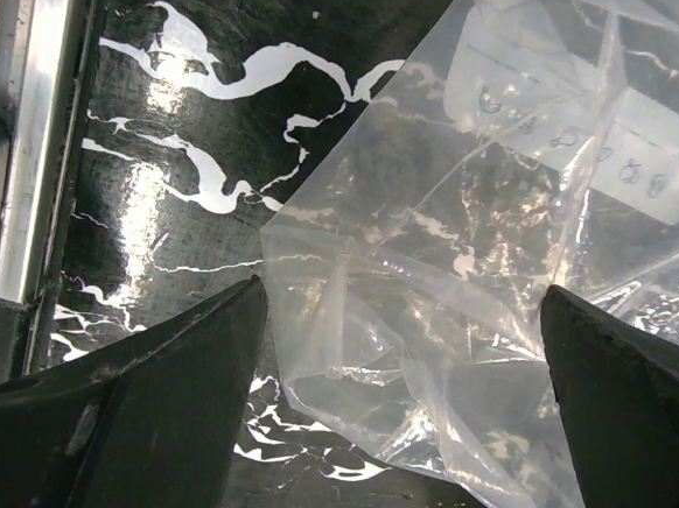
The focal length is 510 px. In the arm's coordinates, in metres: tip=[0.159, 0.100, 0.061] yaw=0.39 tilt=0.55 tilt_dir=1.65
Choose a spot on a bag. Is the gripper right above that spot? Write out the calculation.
Bag: pixel (630, 140)
Spot straight below the gripper: (379, 238)
Offset right in the image ≈ 0.101 m
Offset up in the image ≈ 0.035 m
Image right, in the arm's axes = (cos(yaw), sin(yaw)) = (cos(0.39), sin(0.39)) = (0.925, 0.380)
Image up, in the arm's axes = (-sin(yaw), cos(yaw)) = (-0.380, 0.925)
Move = offset right × image right + offset up × image up = 0.101 × (0.925, 0.380) + 0.035 × (-0.380, 0.925) = (0.080, 0.071) m
Target = tip + move = (0.159, 0.100) + (0.080, 0.071) = (0.239, 0.171) m
Distance to move = √(0.080² + 0.071²) = 0.107 m
Lined up (within 0.02 m)? 0.107 ≥ 0.02, so no
